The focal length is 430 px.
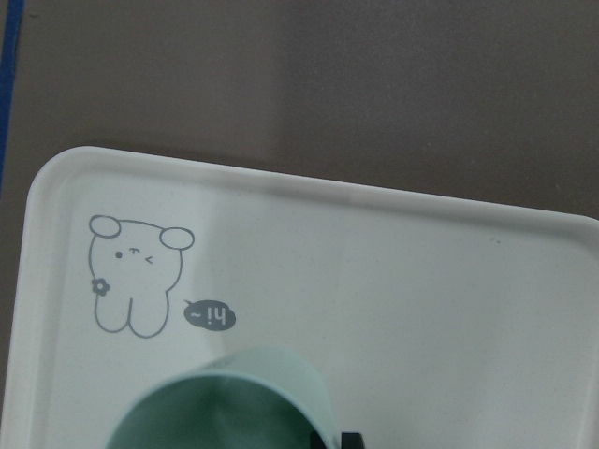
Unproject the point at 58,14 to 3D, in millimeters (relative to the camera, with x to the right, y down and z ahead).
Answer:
(-135, -117, 240)

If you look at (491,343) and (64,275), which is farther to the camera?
(64,275)

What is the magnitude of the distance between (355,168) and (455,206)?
0.05m

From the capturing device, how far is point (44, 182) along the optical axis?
9.13 inches

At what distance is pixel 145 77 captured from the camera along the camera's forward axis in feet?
0.78

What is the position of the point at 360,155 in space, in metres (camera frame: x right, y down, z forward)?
(0.032, -0.035, 0.225)

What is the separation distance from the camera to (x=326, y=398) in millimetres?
220

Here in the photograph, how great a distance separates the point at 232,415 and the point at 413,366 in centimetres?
9.8

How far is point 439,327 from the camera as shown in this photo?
22.0 cm

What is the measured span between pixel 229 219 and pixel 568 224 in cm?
16.8

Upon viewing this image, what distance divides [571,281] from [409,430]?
0.11 m

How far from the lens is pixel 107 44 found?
0.24 m

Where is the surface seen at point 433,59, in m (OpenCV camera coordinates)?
(0.068, -0.083, 0.219)

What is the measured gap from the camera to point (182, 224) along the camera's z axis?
0.763ft

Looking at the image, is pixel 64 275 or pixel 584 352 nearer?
pixel 584 352

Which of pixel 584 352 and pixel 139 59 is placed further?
pixel 139 59

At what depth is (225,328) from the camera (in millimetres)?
232

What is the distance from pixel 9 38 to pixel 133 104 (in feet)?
0.28

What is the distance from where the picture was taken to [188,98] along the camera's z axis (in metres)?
0.23

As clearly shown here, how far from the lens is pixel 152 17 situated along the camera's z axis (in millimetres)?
235

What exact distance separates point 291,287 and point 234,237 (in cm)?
4.0
